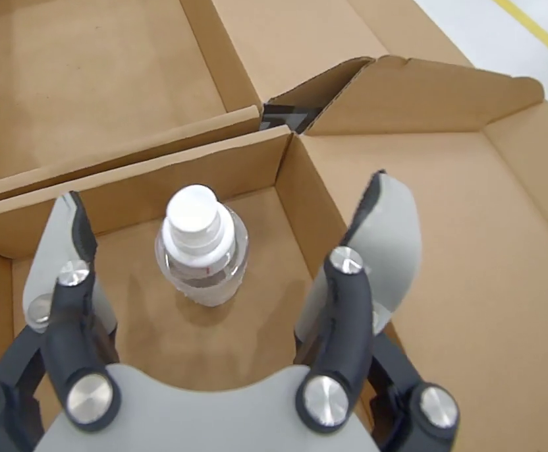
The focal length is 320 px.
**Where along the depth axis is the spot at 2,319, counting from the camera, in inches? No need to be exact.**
Looks like 7in.

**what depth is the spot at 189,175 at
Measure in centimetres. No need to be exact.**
Estimated at 19cm.

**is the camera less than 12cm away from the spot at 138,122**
No

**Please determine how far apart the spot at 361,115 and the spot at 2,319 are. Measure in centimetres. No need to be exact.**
Around 26cm.

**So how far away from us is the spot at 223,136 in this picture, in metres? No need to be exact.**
About 0.19m.

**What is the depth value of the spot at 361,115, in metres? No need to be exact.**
Close to 0.20m.

